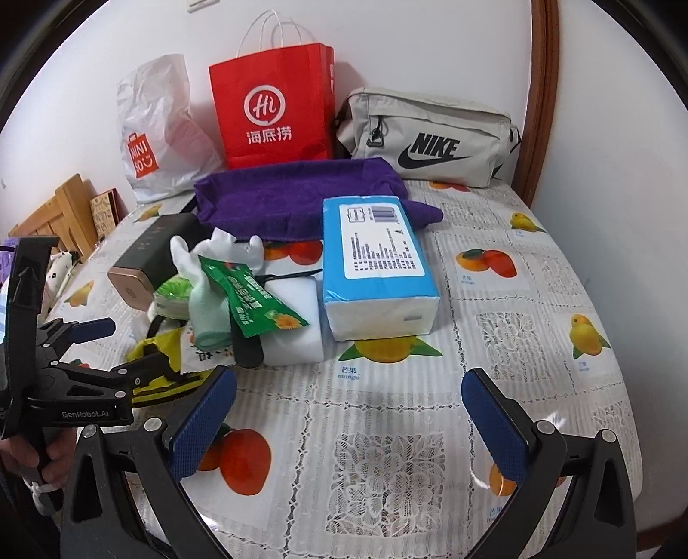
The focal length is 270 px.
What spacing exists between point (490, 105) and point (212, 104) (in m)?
0.68

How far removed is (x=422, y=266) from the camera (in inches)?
8.41

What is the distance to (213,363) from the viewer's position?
6.89 inches

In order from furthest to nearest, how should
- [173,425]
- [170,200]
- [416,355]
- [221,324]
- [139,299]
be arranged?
[170,200], [139,299], [416,355], [221,324], [173,425]

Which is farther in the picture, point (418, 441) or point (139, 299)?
point (139, 299)

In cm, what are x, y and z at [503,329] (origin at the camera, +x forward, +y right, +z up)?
(23.1, 15.3, -3.7)

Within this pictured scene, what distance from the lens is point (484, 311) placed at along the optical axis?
0.814ft

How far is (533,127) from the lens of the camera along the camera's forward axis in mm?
440

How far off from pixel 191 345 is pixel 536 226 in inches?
20.48

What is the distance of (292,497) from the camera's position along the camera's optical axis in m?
0.14

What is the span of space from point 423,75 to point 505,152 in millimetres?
250

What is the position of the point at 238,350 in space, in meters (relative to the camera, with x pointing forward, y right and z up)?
(0.164, -0.075, -0.038)

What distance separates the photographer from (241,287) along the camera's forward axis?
0.694 feet

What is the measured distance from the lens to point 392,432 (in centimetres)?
17.3

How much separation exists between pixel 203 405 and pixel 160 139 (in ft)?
1.76

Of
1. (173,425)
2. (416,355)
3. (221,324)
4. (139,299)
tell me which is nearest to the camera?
(173,425)

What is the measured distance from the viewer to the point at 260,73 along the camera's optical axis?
13.54 inches

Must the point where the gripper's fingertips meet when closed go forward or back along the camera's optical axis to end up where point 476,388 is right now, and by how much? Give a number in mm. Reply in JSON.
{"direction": "back", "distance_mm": 39}

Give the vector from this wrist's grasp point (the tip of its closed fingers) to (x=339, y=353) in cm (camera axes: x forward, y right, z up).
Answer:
(9.3, -1.0, -1.5)

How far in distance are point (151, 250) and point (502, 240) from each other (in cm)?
46.2

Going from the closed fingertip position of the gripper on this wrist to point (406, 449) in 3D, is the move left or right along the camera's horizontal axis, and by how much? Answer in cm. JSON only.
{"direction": "right", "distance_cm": 4.0}

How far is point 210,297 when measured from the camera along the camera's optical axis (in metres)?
0.20

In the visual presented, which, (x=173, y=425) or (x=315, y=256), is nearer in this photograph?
(x=173, y=425)

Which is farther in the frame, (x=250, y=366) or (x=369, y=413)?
(x=369, y=413)

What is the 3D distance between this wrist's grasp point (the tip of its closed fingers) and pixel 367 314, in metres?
0.08

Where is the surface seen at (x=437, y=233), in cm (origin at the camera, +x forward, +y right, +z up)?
(34.4, 12.0, 8.1)

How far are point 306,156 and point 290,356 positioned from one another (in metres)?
0.42
